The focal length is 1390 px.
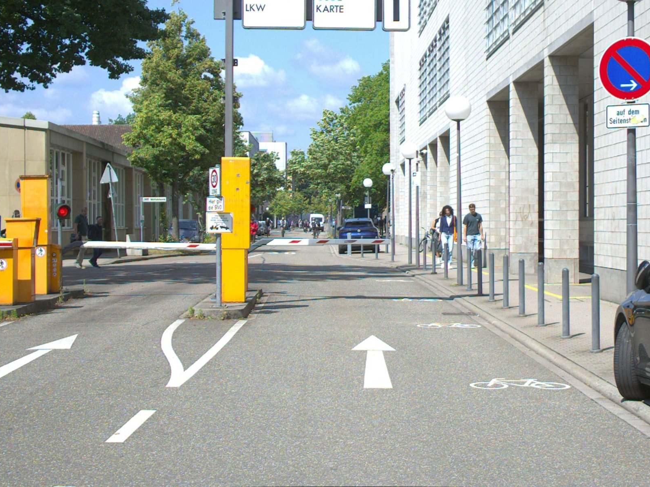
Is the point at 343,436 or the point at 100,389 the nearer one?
the point at 343,436

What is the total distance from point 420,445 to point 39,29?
28.7 meters

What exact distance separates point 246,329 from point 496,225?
75.2 ft

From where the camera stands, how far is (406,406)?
36.5 ft

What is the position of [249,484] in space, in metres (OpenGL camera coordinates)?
(-0.43, -1.36, -7.92)

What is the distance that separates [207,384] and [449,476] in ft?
15.1

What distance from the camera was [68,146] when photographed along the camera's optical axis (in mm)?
54182

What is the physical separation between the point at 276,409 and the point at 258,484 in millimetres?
3094

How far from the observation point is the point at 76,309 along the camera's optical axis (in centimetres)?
2224

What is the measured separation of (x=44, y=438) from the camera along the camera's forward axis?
30.5 ft

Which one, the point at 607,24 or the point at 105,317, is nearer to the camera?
the point at 105,317

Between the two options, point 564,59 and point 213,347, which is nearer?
point 213,347

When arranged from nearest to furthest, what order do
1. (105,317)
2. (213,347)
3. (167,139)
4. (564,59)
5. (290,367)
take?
1. (290,367)
2. (213,347)
3. (105,317)
4. (564,59)
5. (167,139)

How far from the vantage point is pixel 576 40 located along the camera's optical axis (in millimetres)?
27071

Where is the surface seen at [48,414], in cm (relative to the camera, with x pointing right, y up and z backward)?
(-206, -127, -1043)

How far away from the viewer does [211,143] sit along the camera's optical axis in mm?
60648

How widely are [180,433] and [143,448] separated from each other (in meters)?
0.71

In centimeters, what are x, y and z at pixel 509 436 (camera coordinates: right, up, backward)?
(128, -133, -964)

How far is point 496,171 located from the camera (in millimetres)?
40237

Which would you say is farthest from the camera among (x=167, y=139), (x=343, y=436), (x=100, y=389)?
(x=167, y=139)

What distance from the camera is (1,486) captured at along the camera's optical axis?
775cm

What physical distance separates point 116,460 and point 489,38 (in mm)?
34701

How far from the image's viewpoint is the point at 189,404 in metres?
11.1
